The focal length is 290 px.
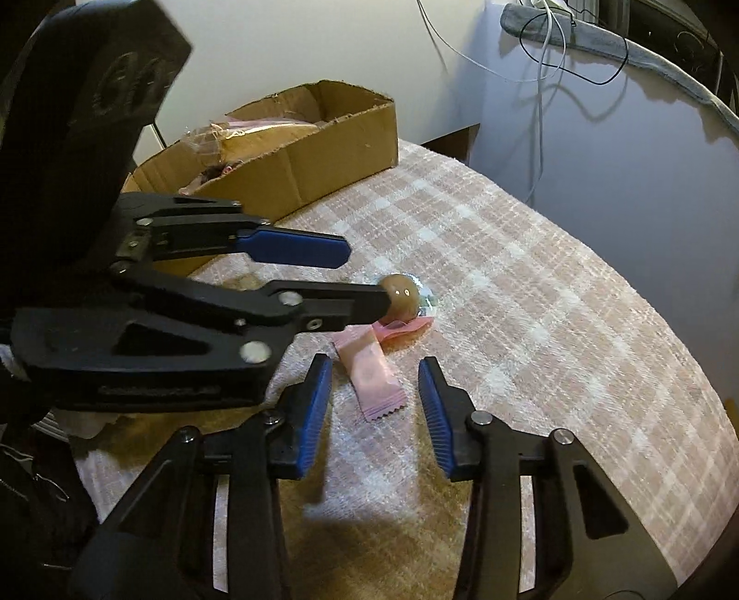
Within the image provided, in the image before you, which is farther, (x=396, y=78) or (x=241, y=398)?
(x=396, y=78)

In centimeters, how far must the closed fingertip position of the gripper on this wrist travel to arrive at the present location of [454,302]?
6.1

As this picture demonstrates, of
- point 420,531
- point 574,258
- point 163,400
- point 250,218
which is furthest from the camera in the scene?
point 574,258

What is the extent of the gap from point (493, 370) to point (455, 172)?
17.0 cm

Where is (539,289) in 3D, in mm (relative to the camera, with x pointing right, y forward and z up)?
(103, 154, 1)

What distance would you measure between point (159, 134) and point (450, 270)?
0.351 meters

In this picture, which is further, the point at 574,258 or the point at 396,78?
the point at 396,78

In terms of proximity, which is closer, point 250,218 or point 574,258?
point 250,218

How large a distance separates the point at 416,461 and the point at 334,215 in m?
0.174

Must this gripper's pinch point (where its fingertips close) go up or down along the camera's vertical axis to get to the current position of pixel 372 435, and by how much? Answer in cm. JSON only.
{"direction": "down", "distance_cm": 3.1}

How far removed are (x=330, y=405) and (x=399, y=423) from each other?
0.114 ft

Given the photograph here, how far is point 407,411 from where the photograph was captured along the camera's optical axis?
0.413ft

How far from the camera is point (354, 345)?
140mm

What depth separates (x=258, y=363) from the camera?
64 millimetres

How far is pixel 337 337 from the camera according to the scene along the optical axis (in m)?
0.148

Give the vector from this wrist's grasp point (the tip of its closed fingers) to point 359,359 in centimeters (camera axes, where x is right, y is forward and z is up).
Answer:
(-0.7, 0.6, 0.4)

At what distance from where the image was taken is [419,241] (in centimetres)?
18.4

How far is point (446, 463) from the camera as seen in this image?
2.71 inches

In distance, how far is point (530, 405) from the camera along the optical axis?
11.8 centimetres

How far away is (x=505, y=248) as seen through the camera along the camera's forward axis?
0.570 ft

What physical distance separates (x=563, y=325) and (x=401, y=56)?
460mm

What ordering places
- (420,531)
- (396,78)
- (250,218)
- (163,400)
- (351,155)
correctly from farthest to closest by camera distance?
1. (396,78)
2. (351,155)
3. (250,218)
4. (420,531)
5. (163,400)

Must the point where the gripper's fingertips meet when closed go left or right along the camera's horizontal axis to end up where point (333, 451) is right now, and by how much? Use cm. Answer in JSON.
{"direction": "left", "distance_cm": 1.9}

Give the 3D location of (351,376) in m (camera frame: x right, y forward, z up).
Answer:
(-0.010, 0.135, -0.042)

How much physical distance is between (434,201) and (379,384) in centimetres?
14.5

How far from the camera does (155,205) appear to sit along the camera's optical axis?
0.346 feet

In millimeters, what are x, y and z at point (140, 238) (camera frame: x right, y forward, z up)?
(-90, 82, 21)
